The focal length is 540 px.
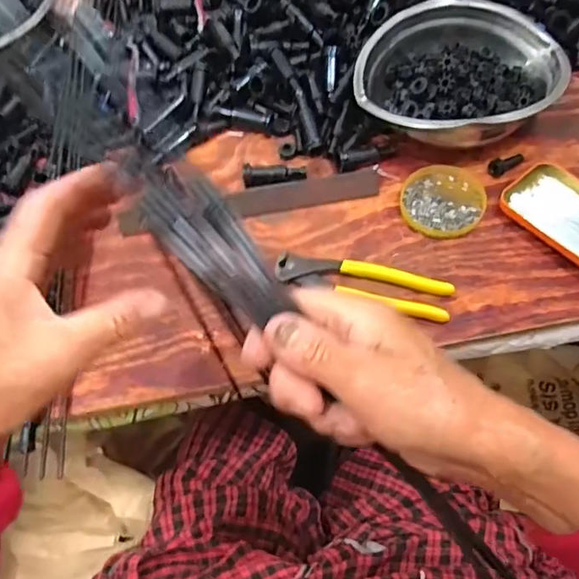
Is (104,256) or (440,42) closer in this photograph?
(104,256)

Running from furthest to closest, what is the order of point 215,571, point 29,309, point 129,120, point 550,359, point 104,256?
point 550,359 → point 129,120 → point 104,256 → point 215,571 → point 29,309

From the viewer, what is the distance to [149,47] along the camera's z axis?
67.5 cm

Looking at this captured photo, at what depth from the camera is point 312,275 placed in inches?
20.25

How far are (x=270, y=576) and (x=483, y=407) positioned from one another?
13.04 inches

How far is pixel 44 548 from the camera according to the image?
79.6 cm

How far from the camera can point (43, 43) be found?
0.675 m

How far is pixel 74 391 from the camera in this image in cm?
49.1

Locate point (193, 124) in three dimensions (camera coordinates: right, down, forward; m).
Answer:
(-0.105, -0.180, 0.630)

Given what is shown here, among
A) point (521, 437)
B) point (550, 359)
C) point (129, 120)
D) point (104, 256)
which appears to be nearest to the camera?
point (521, 437)

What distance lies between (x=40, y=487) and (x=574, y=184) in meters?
0.791

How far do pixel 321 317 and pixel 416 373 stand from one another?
0.058 meters

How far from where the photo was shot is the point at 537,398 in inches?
47.36

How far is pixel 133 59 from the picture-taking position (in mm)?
658

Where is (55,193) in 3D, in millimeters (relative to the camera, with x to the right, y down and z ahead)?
(-119, -48, 292)

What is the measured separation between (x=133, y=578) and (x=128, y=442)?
0.318 metres

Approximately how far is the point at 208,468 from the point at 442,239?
1.173 feet

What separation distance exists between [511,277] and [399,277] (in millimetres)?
109

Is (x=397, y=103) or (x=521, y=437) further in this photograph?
(x=397, y=103)

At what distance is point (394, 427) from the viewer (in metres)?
0.233

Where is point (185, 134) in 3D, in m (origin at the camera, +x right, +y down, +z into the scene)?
(-0.112, -0.167, 0.623)

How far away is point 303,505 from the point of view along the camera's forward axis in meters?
0.606

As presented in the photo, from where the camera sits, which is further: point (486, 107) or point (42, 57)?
point (42, 57)
